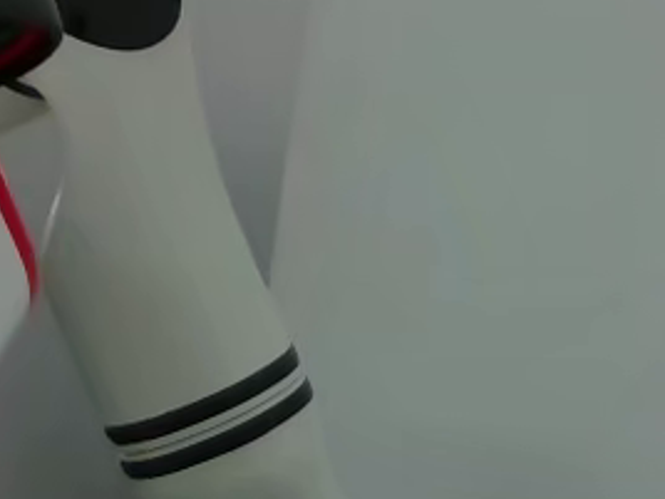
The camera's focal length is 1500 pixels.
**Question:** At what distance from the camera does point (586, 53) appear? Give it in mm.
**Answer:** 816

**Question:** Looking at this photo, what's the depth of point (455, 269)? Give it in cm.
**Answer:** 84.6

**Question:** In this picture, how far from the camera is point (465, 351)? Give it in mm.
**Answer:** 844

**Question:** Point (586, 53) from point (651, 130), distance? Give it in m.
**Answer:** 0.055

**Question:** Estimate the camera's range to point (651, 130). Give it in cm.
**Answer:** 80.2

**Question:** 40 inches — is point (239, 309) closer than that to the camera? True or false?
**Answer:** true

